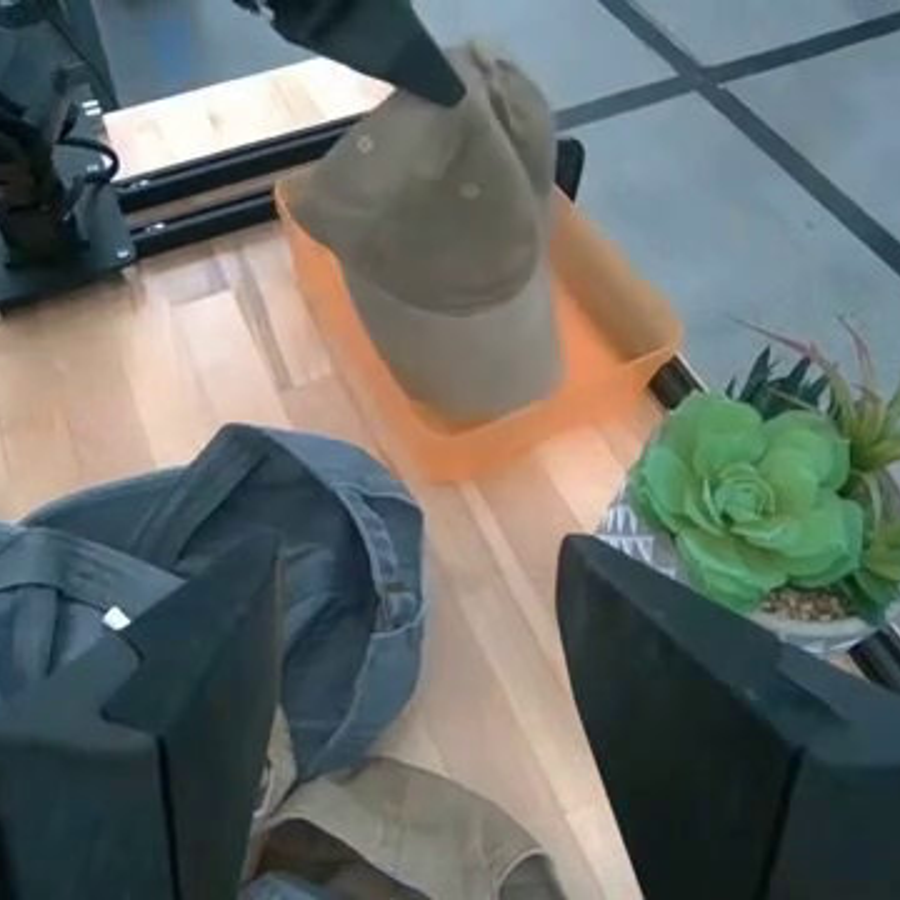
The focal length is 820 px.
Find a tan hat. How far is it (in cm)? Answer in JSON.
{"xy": [426, 196], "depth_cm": 46.1}
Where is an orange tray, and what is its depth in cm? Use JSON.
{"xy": [613, 311], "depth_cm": 56.1}
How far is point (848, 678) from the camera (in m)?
0.066
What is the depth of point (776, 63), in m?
2.159
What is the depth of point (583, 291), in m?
0.585
